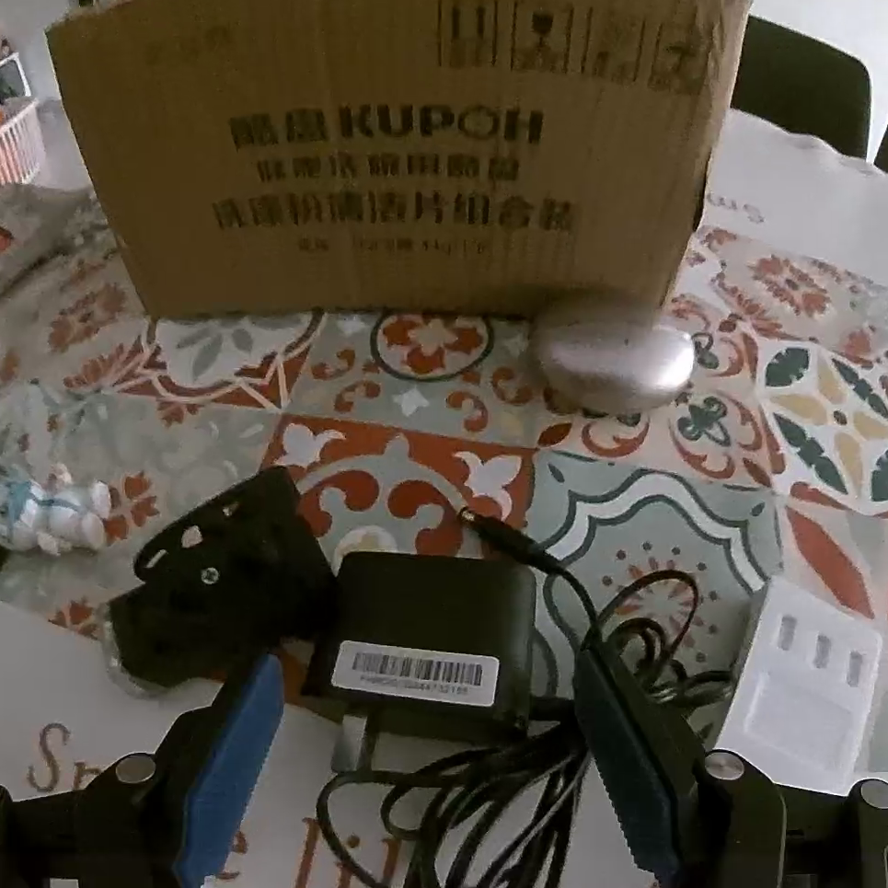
**Which direction on screen, down or up, brings the black power adapter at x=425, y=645 to the cardboard box at x=441, y=126?**
up

**Is the black power adapter too wide relative to a 80 millimetres gripper opening? (Y/N)**
N

